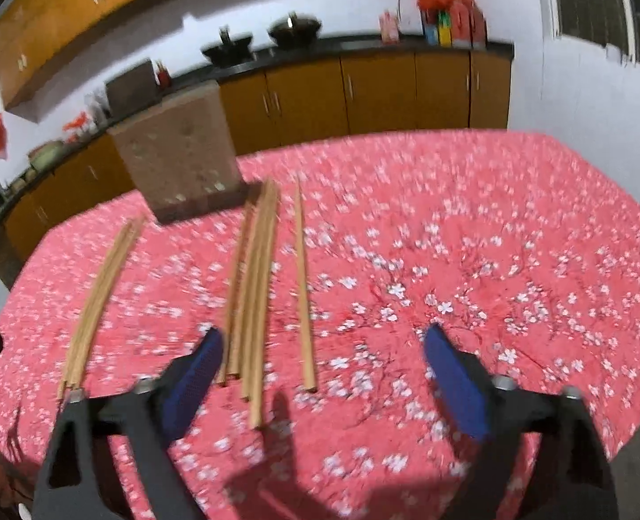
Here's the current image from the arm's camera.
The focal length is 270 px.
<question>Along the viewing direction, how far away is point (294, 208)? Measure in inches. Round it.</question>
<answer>roughly 11in</answer>
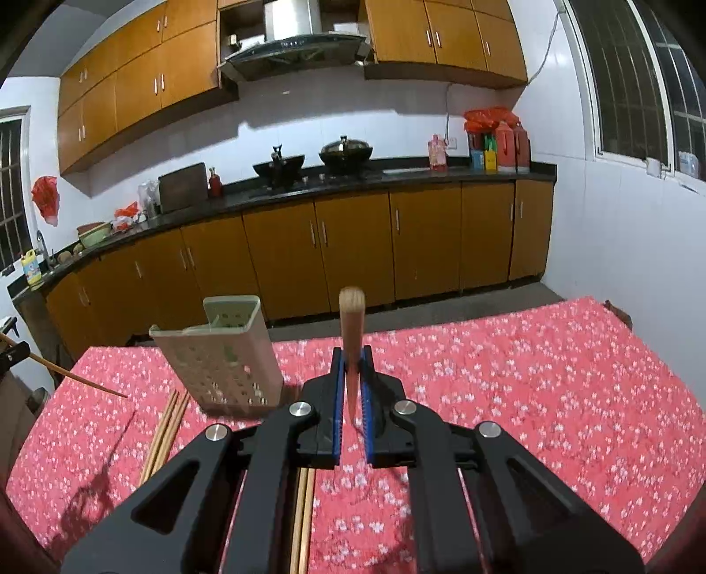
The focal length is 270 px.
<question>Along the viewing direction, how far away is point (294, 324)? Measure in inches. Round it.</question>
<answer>roughly 63in</answer>
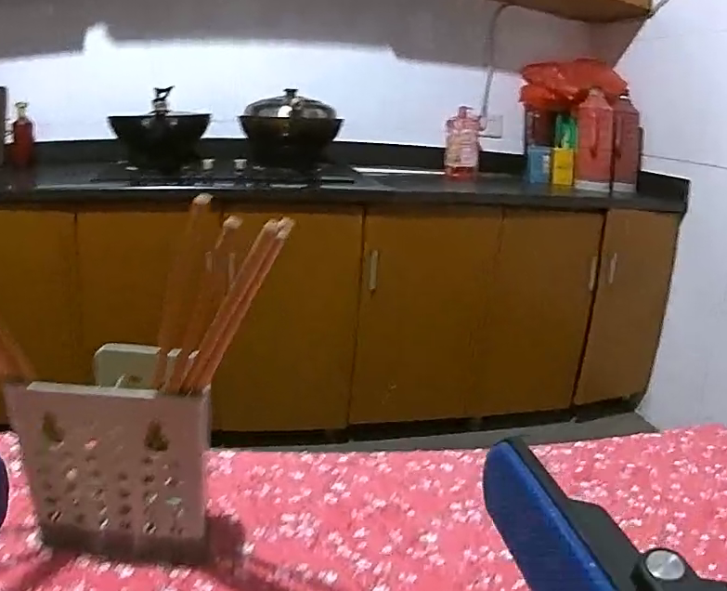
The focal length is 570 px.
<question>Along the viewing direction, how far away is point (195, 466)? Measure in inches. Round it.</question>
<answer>roughly 14in</answer>
